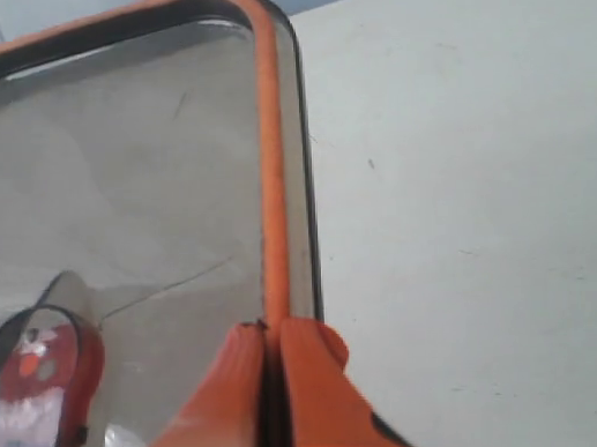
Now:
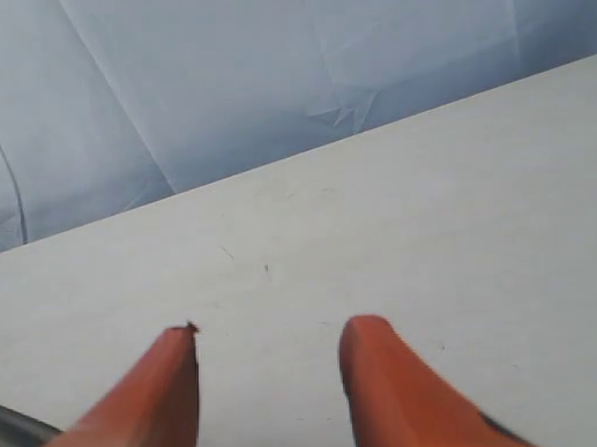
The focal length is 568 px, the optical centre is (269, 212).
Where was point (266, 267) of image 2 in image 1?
[368, 161]
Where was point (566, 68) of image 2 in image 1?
out of view
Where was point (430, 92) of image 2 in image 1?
out of view
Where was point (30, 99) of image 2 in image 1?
out of view
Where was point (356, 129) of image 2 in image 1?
out of view
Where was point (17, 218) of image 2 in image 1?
hidden
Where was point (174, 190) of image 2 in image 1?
hidden
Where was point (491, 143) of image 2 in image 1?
out of view
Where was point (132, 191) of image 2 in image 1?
hidden
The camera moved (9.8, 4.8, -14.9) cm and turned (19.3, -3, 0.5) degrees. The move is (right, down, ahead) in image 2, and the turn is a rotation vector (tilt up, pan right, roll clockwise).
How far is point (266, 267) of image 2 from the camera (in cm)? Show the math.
Match in image 1: (368, 161)
Lens distortion: small
Corrected for the turn = (368, 161) rotated by (-19.3, 3, -0.5) degrees = (403, 355)
Parallax in x = 403 - 266 = 137 px
Pixels from centre = 403 - 269 = 134 px
Depth = (focal length * move right - pixels from centre * move ahead) / parallax = (568 * 9.8 - 134 * (-14.9)) / 137 = (5566.4 - (-1996.6)) / 137 = 7563 / 137 = 55.2 cm
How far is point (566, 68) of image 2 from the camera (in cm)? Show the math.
Match in image 1: out of view, so can't triangulate
Depth: about 63.8 cm
